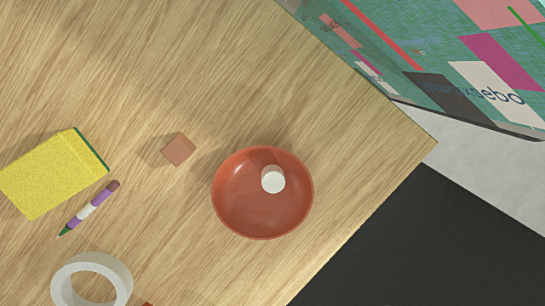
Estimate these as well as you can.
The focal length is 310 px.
What's the depth to the marker at (90,206)?
41.8 centimeters
State how much farther from the camera point (415,251) is than point (341,72).
41.1 centimeters
Is the bowl at (255,204) less than 110 centimeters from the camera? Write 1 for yes and 0 for no.
1
How far back from the lens is the sponge at (51,172)?
37.8 centimeters
